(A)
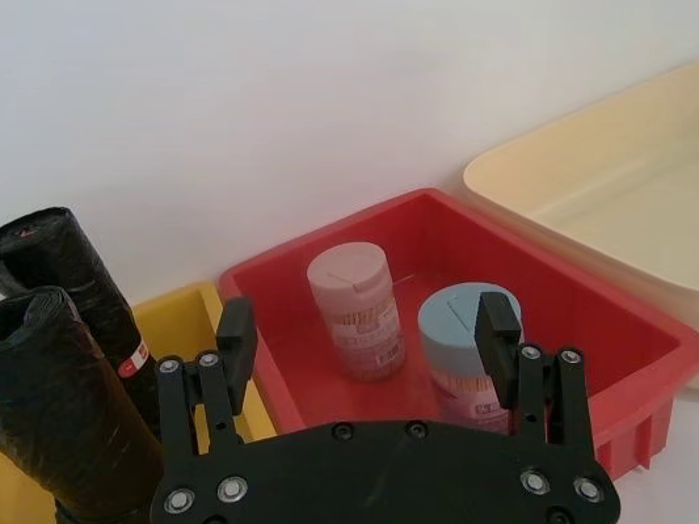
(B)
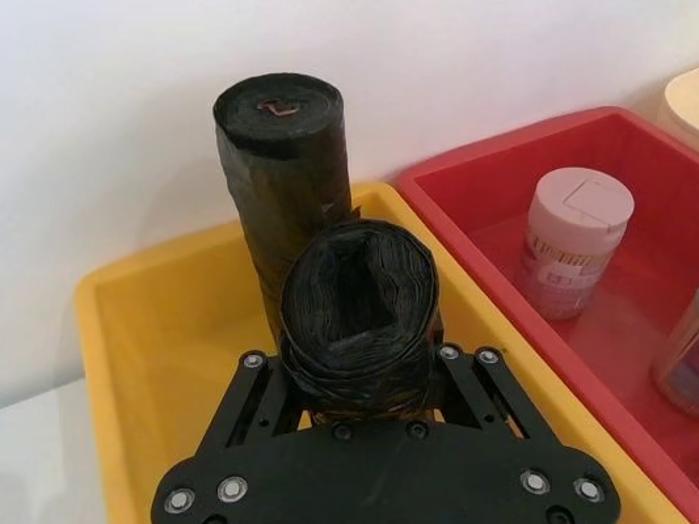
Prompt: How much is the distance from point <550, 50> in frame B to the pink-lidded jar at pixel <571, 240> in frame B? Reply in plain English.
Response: Estimated: 0.128 metres.

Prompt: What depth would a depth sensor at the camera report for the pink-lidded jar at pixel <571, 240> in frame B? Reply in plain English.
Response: About 0.271 metres from the camera.

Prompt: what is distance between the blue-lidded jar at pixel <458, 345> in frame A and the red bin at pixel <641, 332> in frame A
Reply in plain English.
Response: About 0.095 metres, straight-line.

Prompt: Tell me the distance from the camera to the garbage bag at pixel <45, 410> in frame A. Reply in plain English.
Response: Estimated at 0.186 metres.

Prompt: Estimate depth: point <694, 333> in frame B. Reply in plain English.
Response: About 0.247 metres from the camera.

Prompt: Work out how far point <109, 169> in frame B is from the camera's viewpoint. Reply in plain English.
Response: 0.229 metres from the camera.

